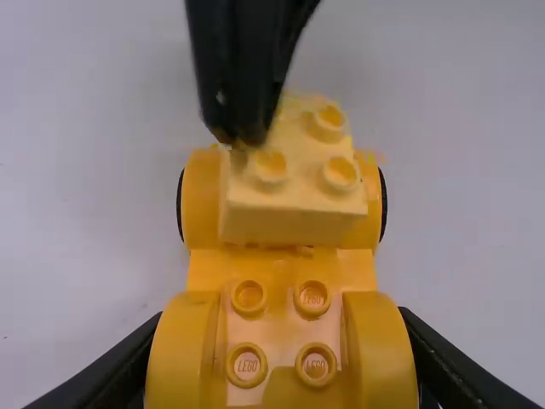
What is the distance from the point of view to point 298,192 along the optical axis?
0.242ft

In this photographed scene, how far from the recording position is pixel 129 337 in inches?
3.02

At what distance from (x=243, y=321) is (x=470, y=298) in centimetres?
7.5

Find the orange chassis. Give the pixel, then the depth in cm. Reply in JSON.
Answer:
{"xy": [282, 259], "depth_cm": 9.2}

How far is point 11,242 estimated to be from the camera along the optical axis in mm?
116

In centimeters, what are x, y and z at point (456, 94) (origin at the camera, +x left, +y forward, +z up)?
(-8.3, 15.5, 5.3)

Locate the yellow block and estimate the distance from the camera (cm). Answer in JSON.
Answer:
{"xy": [297, 222], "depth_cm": 7.8}

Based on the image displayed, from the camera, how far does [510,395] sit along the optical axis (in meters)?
0.05

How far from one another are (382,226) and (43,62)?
0.18 metres

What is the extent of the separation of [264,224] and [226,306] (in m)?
0.03

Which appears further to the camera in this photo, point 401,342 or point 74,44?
point 74,44

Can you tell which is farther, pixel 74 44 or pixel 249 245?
pixel 74 44

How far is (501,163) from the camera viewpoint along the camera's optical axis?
0.441ft

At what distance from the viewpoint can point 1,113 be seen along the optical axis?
14.7 centimetres

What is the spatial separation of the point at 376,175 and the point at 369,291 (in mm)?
33

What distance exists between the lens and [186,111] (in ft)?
0.48

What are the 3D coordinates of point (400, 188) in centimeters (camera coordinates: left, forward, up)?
(-4.7, 12.8, 0.7)

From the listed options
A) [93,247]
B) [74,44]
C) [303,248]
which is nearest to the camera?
[303,248]

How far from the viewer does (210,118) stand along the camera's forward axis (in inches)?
2.45
